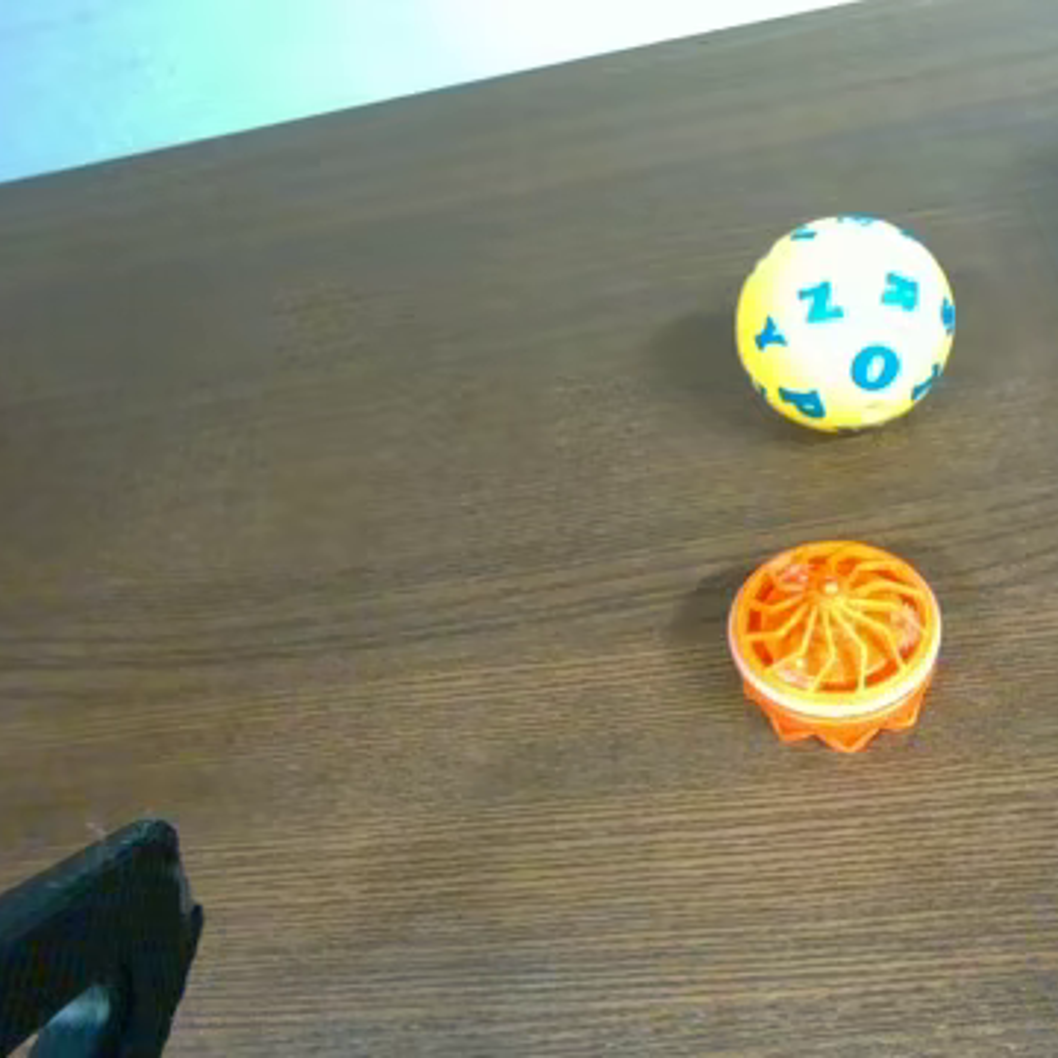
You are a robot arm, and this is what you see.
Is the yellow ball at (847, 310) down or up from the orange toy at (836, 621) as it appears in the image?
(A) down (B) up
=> (B) up
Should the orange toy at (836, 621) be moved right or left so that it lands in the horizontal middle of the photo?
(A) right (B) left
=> (B) left
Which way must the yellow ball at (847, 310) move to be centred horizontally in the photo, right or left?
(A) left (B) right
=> (A) left
